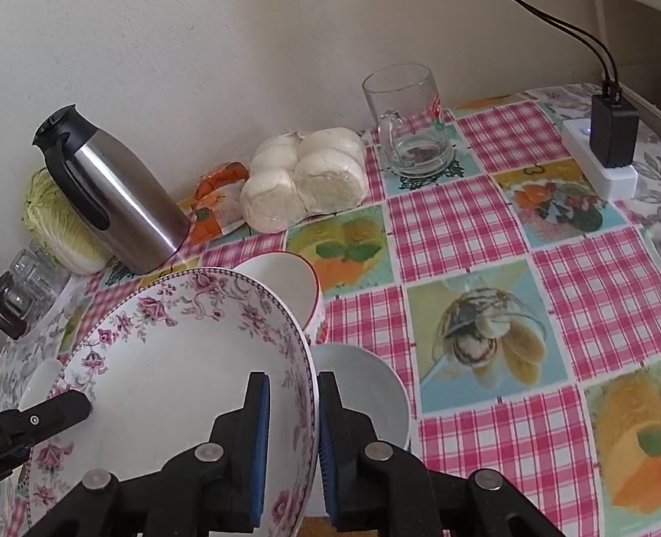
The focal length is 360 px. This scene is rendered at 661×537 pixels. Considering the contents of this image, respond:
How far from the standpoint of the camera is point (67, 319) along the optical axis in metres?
0.520

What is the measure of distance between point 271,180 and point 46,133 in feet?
1.017

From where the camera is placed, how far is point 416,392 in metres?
0.256

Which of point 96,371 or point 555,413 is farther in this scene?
point 555,413

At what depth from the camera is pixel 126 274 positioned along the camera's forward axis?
525mm

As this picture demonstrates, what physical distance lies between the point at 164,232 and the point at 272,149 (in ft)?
0.669

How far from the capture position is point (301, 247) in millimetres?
399

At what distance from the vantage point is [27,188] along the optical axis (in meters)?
0.430

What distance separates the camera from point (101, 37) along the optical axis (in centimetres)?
40.0

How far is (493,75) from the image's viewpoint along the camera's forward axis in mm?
484

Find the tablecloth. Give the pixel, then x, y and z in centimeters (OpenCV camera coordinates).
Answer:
(466,226), at (13.2, -4.1, 33.4)

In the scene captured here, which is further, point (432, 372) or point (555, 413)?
point (432, 372)

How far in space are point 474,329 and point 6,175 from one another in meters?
0.906

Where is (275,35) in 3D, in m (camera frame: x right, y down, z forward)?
(-0.070, -0.342, 0.448)

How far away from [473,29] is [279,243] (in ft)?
1.440

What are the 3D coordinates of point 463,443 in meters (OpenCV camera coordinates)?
(0.095, 0.118, 0.217)

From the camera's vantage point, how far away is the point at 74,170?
370 millimetres
